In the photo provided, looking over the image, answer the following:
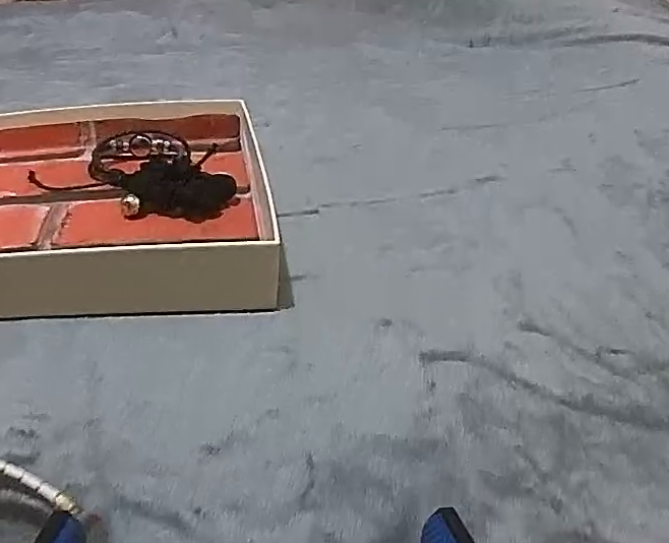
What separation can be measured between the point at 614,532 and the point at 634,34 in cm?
59.1

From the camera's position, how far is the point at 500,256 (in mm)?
339

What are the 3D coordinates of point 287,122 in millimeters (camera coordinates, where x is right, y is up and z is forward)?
(-38, 129, 533)

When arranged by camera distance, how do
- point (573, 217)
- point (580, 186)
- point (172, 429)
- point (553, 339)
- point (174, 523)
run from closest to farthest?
1. point (174, 523)
2. point (172, 429)
3. point (553, 339)
4. point (573, 217)
5. point (580, 186)

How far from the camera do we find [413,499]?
0.199 m

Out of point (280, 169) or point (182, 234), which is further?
point (280, 169)

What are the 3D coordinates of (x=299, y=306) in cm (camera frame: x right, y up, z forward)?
(-1.6, -1.6, 28.8)

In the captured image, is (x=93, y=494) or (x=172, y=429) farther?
(x=172, y=429)

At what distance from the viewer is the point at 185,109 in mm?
463

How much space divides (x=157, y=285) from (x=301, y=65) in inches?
20.76

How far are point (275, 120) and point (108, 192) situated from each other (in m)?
0.193

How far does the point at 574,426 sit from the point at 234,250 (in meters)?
0.159

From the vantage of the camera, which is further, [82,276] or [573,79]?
[573,79]

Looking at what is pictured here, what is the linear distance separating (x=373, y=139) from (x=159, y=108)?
0.170m

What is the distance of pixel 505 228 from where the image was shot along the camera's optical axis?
36.9 cm

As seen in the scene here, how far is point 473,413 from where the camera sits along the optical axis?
0.771 ft

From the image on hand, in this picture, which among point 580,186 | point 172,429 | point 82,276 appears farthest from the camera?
point 580,186

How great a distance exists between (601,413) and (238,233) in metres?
0.209

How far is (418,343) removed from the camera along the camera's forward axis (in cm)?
27.0

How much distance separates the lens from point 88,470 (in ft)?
0.637

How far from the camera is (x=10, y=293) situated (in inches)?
9.89

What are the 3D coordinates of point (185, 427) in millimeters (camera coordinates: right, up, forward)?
(-53, -56, 217)

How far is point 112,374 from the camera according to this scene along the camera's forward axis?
23.6 cm
